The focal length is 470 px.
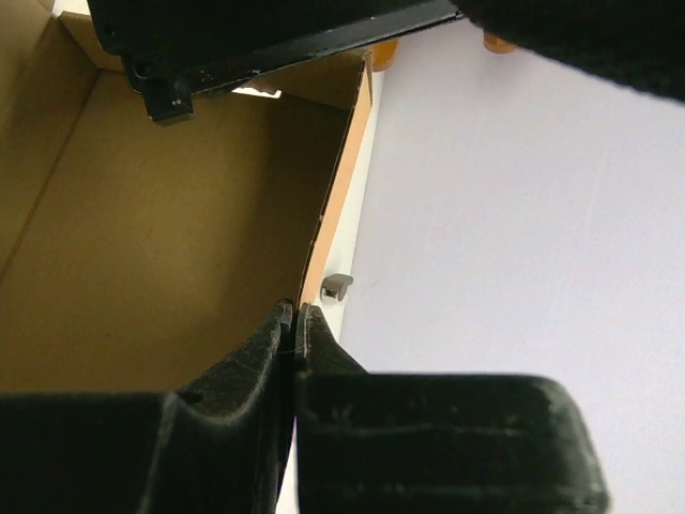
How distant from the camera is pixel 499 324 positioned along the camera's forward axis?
2.189ft

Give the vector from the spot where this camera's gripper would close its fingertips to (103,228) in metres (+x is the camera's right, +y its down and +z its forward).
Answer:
(-0.081, -0.029, 0.031)

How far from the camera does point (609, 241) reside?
24.16 inches

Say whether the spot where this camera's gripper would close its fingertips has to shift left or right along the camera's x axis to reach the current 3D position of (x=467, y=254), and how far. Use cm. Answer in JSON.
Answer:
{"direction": "right", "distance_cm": 19.0}

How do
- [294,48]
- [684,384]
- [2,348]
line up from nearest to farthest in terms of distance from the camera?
[294,48]
[2,348]
[684,384]

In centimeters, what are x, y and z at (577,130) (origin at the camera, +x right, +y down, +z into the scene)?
(30.0, -16.2, 60.8)

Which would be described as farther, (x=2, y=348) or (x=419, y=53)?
(x=419, y=53)

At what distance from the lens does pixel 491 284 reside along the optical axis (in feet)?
2.18

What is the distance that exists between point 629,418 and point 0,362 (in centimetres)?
71.1

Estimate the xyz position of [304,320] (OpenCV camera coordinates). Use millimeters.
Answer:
(-10, 17, 124)

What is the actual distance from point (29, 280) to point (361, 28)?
0.16 meters

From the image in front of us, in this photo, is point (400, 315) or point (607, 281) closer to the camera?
point (607, 281)

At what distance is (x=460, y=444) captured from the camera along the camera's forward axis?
0.106ft

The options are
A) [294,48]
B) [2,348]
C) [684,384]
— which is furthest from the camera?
[684,384]

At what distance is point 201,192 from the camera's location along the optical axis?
18.2cm

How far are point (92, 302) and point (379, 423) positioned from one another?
0.17 meters

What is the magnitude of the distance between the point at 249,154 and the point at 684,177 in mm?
603

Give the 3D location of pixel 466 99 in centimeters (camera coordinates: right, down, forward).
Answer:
(16.8, -21.6, 64.3)

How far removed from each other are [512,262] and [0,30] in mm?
614

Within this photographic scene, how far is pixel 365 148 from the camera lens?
0.65 meters

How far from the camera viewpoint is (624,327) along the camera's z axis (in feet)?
2.04

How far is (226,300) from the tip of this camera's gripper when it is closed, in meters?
0.04

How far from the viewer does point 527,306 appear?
65.3cm

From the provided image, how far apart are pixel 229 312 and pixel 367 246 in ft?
1.78

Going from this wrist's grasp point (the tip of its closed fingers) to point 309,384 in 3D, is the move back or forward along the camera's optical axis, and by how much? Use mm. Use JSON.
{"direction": "back", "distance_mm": 112}

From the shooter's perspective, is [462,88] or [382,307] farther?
[382,307]

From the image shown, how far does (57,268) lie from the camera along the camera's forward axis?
0.18 meters
